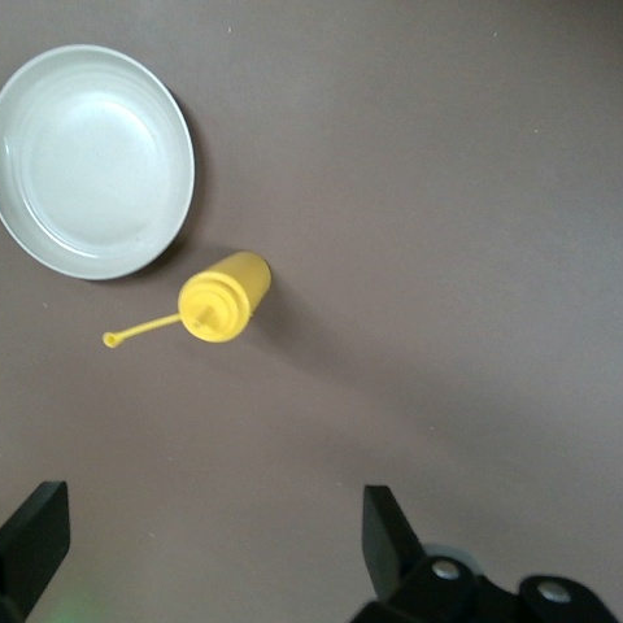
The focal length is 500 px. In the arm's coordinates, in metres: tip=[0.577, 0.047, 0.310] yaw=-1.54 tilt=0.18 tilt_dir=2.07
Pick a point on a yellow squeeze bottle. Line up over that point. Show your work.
Yellow squeeze bottle: pixel (219, 299)
Going straight down, the gripper lands at: (292, 312)
Offset right in the picture ≈ -0.035 m
Offset up in the picture ≈ 0.037 m
Picture right, in the arm's axes = (cos(yaw), sin(yaw)) = (cos(-1.54), sin(-1.54)) = (0.031, -1.000)
Picture up, in the arm's axes = (-sin(yaw), cos(yaw)) = (1.000, 0.031)
Move = offset right × picture right + offset up × picture up = -0.035 × (0.031, -1.000) + 0.037 × (1.000, 0.031) = (0.036, 0.036) m
Goal = tip + move = (0.577, 0.047) + (0.036, 0.036) = (0.613, 0.083) m
Distance to move = √(0.036² + 0.036²) = 0.051 m
Lined up already (within 0.02 m)? 0.051 ≥ 0.02, so no
